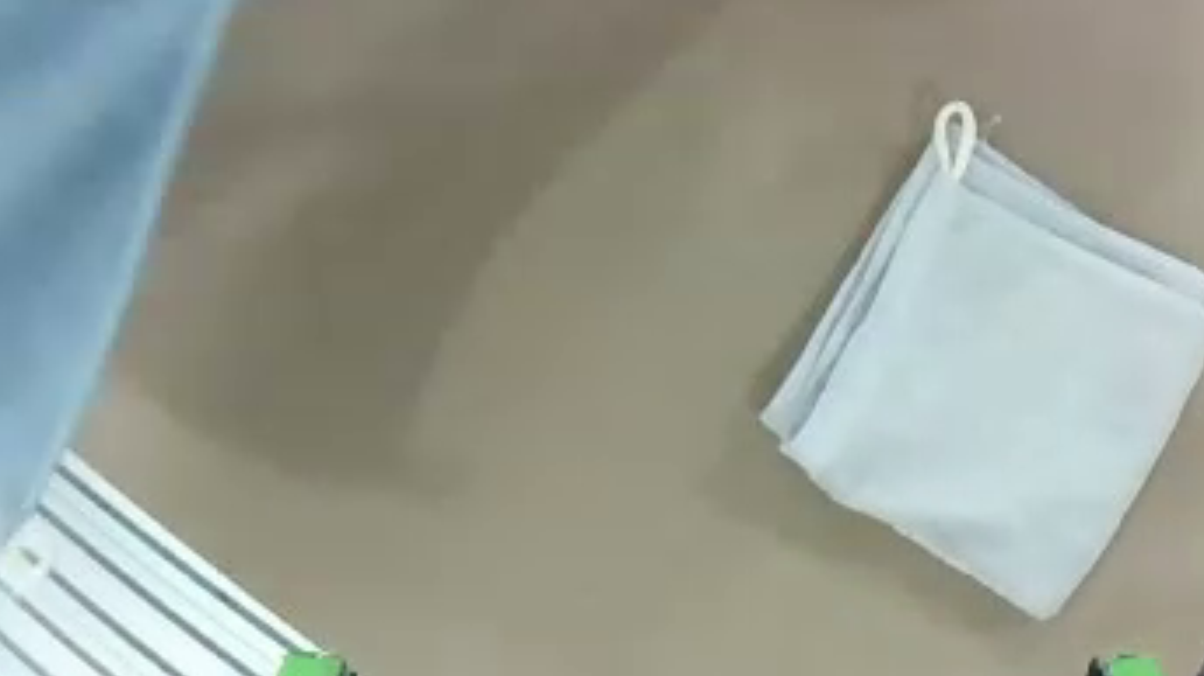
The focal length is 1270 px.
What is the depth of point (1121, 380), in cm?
58.5
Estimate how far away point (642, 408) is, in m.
0.61
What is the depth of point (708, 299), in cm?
61.8
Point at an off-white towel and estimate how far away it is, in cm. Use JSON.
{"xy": [999, 362], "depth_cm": 58.7}
